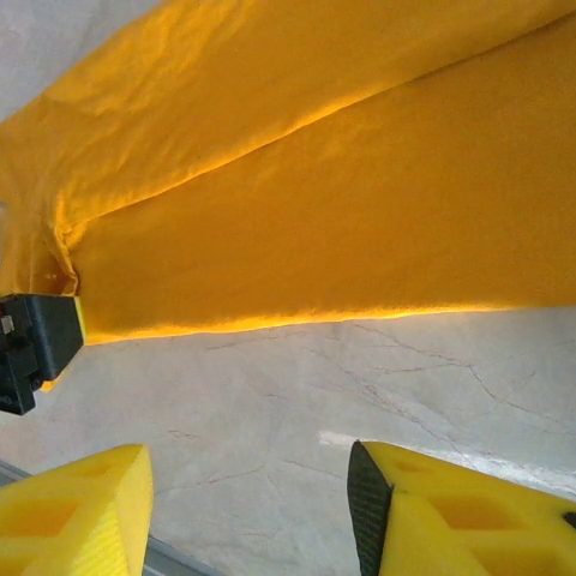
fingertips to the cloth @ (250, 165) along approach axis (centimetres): 19
